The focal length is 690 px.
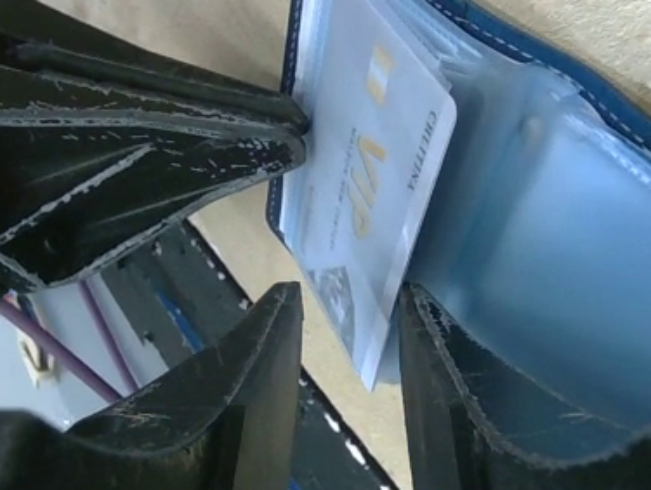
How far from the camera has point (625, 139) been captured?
0.344ft

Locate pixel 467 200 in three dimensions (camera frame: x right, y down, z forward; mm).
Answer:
(28, -9, 132)

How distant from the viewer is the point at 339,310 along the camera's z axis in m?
0.183

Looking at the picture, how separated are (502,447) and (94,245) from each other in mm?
147

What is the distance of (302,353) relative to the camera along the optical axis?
0.246 meters

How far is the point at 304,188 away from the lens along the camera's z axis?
0.188 m

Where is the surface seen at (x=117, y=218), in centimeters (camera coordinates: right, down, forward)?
(-5.6, -0.7, 18.5)

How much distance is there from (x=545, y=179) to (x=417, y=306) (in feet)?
0.105

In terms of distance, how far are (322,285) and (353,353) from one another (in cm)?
2.2

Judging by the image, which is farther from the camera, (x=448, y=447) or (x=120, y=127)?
(x=120, y=127)

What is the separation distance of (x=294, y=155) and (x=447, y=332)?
0.077 meters

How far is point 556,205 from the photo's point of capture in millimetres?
116

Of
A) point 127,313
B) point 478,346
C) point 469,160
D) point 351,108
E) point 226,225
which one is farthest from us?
point 127,313

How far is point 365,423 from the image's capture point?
225 mm

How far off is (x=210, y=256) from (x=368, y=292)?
0.458 feet

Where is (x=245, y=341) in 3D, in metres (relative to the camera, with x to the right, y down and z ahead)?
(-0.012, 0.015, 0.107)

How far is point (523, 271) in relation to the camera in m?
0.127

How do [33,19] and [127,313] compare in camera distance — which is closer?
[33,19]

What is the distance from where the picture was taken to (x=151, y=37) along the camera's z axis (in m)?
0.267

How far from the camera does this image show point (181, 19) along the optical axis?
24.0cm

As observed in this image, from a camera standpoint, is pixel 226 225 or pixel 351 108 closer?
pixel 351 108

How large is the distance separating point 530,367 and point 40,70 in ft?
0.404

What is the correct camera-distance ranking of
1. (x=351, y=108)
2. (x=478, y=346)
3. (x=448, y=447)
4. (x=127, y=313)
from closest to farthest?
(x=448, y=447)
(x=478, y=346)
(x=351, y=108)
(x=127, y=313)
